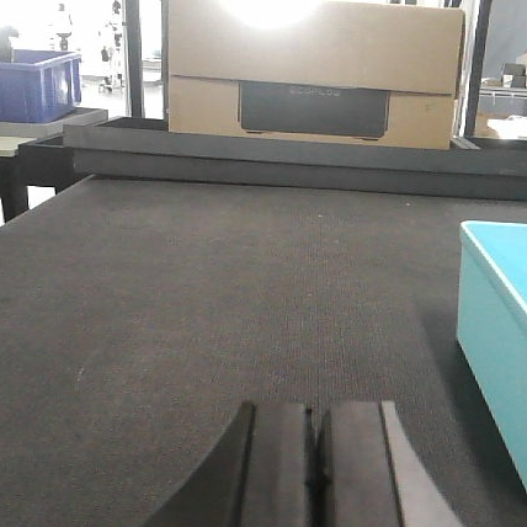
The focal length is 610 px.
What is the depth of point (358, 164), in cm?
94.5
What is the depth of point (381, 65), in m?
0.954
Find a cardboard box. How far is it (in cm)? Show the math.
Position in the image: (352, 64)
Edges: (168, 61), (459, 79)
Span in pixels = √((459 − 168)² + (79 − 61)²) = 292 px
Real span ≈ 45.6 cm
Distance from the camera = focal length × real span ÷ span in pixels = 610 × 45.6 ÷ 292 = 95.3 cm
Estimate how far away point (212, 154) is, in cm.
90.7
